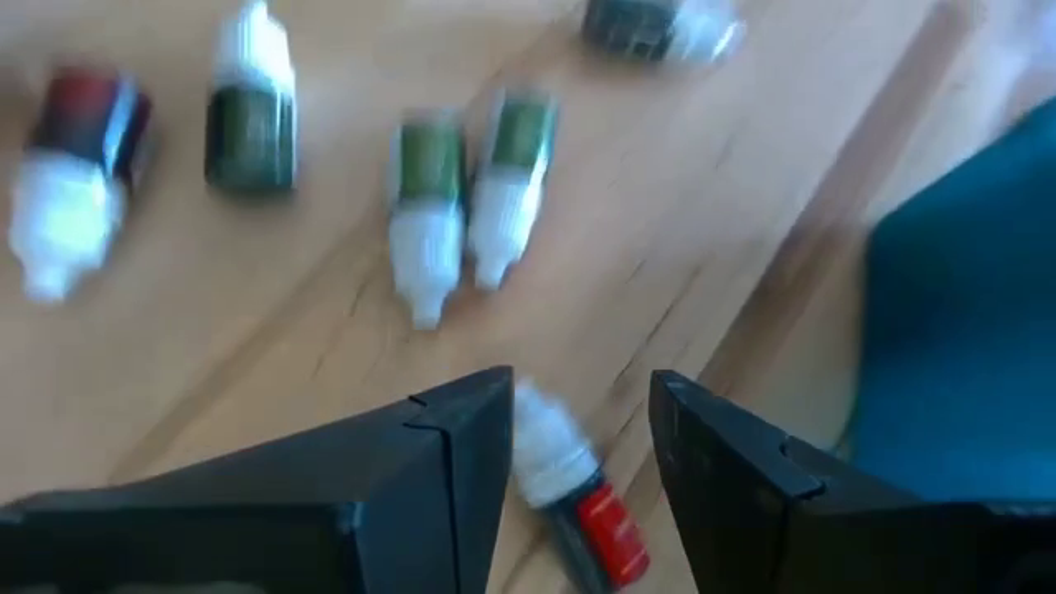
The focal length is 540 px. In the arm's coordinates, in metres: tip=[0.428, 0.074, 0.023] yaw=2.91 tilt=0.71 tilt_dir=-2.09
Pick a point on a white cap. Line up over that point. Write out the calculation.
White cap: pixel (550, 449)
Spot straight below the gripper: (558, 401)
Offset right in the picture ≈ -0.004 m
Offset up in the picture ≈ -0.012 m
Picture right, in the arm's axes = (cos(yaw), sin(yaw)) = (cos(2.91), sin(2.91)) = (-0.973, 0.230)
Picture up, in the arm's axes = (-sin(yaw), cos(yaw)) = (-0.230, -0.973)
Move = offset right * picture right + offset up * picture up = -0.004 * (-0.973, 0.230) + (-0.012) * (-0.230, -0.973) = (0.007, 0.011) m
New position = tip + move = (0.428, 0.074) + (0.007, 0.011) = (0.435, 0.085) m
Distance to move = sqrt(0.007^2 + 0.011^2) = 0.013 m
Lined up before the move (within 0.02 m)? 0.013 < 0.02, so yes
